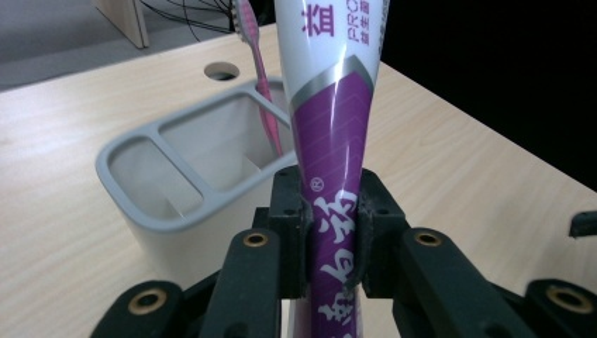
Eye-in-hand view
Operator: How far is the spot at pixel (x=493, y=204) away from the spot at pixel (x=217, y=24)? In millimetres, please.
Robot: Somewhere around 1913 millimetres.
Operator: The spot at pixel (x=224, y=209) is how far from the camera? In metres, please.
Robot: 0.161 metres or so.
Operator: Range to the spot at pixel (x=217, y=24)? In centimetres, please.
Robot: Somewhere near 186.1 centimetres.
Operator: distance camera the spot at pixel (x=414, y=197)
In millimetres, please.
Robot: Maybe 337 millimetres.
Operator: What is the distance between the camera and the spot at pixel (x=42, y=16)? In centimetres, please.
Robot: The depth is 163.9 centimetres.
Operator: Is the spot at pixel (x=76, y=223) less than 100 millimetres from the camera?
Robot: no
